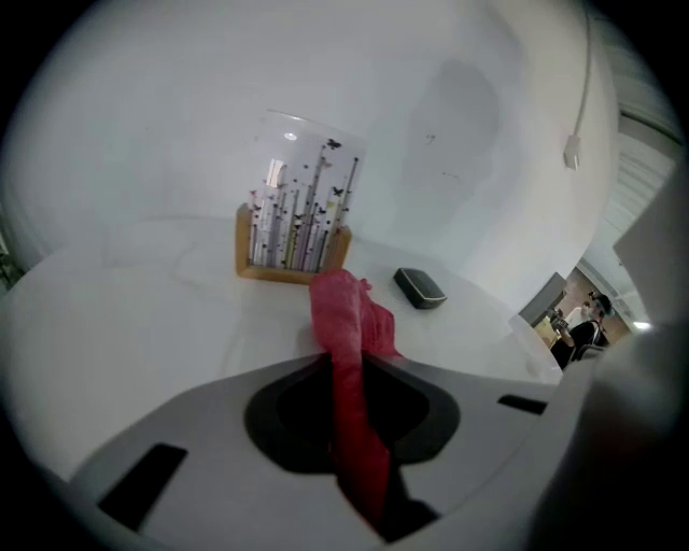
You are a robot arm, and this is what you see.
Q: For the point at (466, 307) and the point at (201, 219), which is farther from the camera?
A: point at (466, 307)
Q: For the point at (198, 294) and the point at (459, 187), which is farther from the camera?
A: point at (459, 187)
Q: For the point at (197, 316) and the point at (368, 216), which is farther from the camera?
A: point at (368, 216)
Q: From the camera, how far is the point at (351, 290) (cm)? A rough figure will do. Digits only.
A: 11
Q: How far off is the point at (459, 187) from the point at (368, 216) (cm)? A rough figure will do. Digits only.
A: 19
